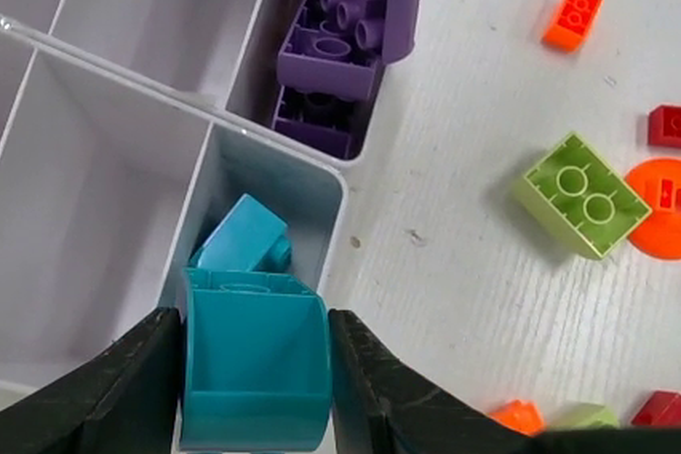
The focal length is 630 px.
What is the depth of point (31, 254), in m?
0.206
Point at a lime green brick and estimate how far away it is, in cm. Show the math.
Location: (589, 210)
Edge pixels: (540, 160), (620, 241)
Apparent span = sqrt((620 - 540)^2 + (241 - 160)^2) = 114 px
Physical span ≈ 4.7 cm
Distance = focal length * physical span / apparent span = 630 * 4.7 / 114 = 26.0 cm
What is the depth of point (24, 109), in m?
0.178
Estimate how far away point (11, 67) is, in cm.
19.1
